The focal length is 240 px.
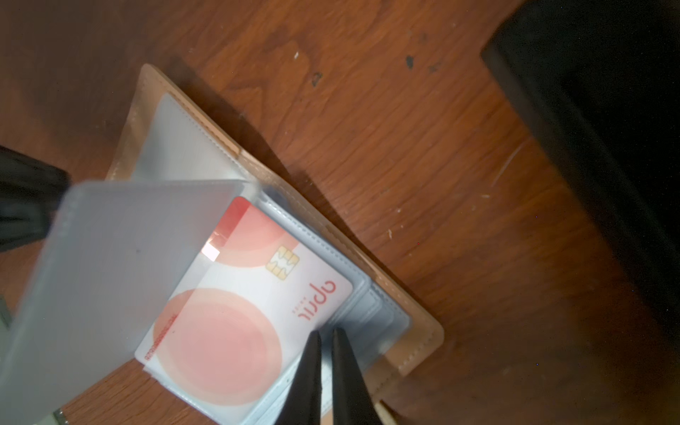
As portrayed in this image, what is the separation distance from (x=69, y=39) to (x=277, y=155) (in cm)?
13.9

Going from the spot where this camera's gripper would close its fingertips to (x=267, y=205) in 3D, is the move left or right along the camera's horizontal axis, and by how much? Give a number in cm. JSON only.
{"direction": "left", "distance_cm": 2.4}

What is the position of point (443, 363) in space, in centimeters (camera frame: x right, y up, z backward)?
(4.4, -5.6, -9.1)

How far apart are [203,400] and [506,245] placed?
0.15 metres

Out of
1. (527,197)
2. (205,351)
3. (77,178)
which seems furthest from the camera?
(77,178)

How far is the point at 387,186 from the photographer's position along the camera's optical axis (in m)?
0.09

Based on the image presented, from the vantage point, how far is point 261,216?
98 millimetres

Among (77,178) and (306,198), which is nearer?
(306,198)

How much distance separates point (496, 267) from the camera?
8.2 centimetres

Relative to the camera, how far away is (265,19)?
0.10 metres

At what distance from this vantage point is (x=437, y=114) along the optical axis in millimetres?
82

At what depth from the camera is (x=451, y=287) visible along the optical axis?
0.09 metres

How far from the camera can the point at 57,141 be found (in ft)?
0.46

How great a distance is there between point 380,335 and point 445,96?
86 millimetres

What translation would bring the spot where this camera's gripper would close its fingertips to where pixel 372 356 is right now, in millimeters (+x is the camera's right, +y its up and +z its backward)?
(19, -6, -2)

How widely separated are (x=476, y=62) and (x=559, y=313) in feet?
0.27

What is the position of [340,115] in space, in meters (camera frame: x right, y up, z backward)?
(0.005, 0.033, -0.092)

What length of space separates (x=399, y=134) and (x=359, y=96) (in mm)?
20

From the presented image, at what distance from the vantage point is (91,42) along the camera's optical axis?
125mm

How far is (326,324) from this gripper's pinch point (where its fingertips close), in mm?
7

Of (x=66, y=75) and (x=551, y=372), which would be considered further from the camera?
(x=66, y=75)

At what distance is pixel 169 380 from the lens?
12.3cm

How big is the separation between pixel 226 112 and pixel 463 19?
0.10 metres

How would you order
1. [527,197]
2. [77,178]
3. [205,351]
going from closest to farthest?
[527,197] → [205,351] → [77,178]

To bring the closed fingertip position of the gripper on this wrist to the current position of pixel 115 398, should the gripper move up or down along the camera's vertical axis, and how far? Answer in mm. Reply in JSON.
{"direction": "down", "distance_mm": 64}

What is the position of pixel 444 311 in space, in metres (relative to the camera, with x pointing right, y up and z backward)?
(0.043, -0.036, -0.088)

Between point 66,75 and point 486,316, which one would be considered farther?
point 66,75
